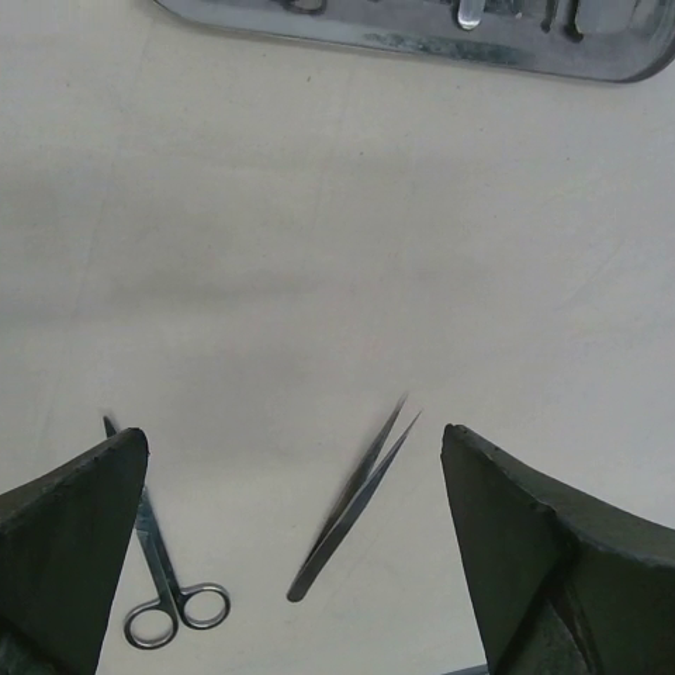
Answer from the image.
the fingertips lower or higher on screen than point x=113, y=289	Lower.
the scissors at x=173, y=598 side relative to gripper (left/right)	Left.
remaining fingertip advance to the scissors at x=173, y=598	0.9 centimetres.
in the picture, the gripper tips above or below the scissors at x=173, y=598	Above.
